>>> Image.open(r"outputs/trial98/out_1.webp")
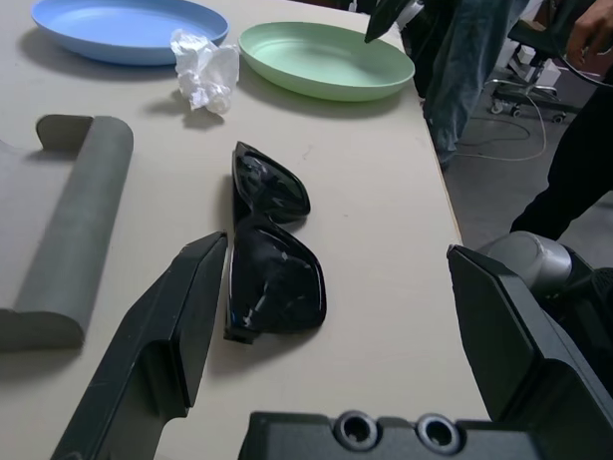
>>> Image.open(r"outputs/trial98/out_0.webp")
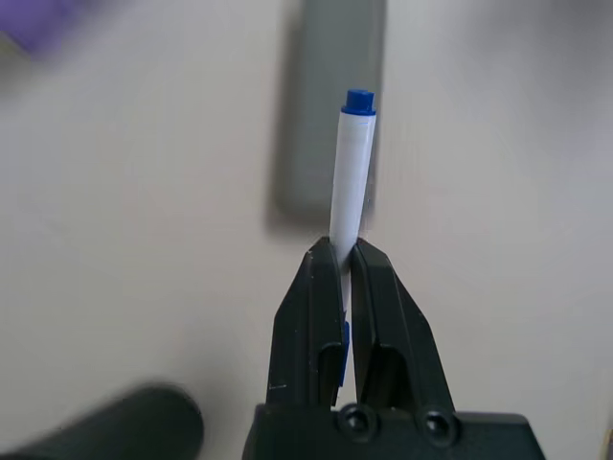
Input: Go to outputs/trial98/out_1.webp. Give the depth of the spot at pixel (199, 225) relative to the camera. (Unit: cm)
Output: approximately 24.2 centimeters
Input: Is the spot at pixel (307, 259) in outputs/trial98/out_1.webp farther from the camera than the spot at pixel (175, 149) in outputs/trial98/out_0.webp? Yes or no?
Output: no
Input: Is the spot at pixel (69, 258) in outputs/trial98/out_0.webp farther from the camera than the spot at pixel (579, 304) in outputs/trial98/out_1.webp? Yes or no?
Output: no
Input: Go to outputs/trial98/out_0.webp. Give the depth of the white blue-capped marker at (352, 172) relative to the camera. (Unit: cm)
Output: approximately 11.0 centimeters
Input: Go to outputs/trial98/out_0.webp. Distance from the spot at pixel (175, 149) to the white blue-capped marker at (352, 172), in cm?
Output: approximately 19.3 centimeters
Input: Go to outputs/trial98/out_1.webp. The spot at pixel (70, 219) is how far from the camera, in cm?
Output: approximately 18.9 centimeters
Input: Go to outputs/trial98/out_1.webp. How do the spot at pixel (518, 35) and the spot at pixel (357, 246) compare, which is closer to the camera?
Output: the spot at pixel (357, 246)
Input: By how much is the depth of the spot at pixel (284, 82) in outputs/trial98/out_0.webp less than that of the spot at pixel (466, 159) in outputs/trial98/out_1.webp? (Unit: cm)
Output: 162.6 centimeters
